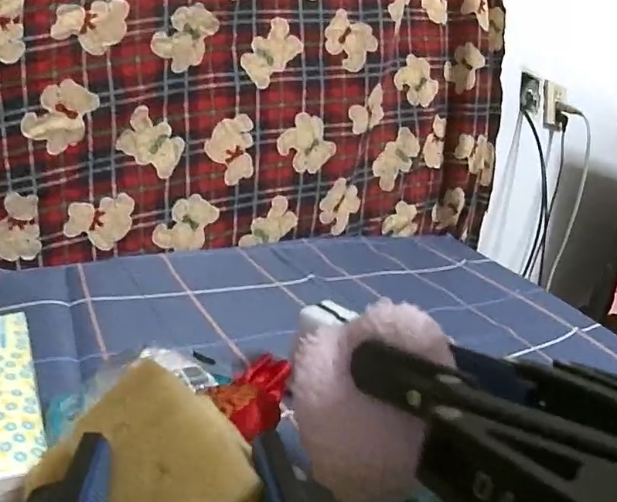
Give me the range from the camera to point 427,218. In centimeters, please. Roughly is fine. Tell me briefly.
Estimated at 71 cm.

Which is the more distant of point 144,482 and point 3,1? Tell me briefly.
Point 3,1 is further away.

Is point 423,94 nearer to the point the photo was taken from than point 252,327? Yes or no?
no

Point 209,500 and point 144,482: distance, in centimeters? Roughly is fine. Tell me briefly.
About 2 cm.

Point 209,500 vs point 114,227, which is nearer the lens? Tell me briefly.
Closer: point 209,500

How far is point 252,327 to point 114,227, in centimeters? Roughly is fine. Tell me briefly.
Just about 21 cm.

